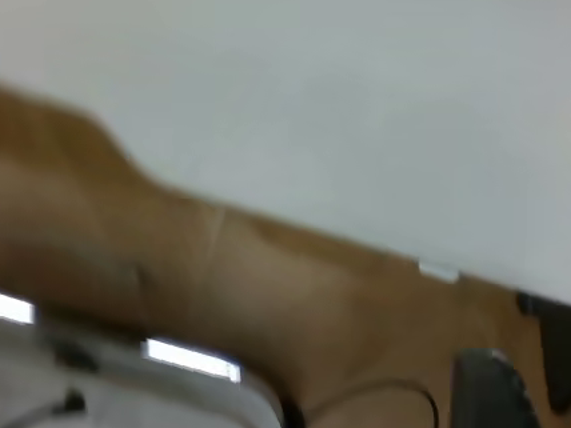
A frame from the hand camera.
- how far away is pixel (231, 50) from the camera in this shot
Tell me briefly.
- About 42.4 centimeters from the camera.
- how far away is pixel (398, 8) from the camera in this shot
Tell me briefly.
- About 42.2 centimeters from the camera.
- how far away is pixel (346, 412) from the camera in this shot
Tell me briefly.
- About 120.1 centimeters from the camera.
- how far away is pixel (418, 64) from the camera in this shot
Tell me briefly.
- About 42.2 centimeters from the camera.
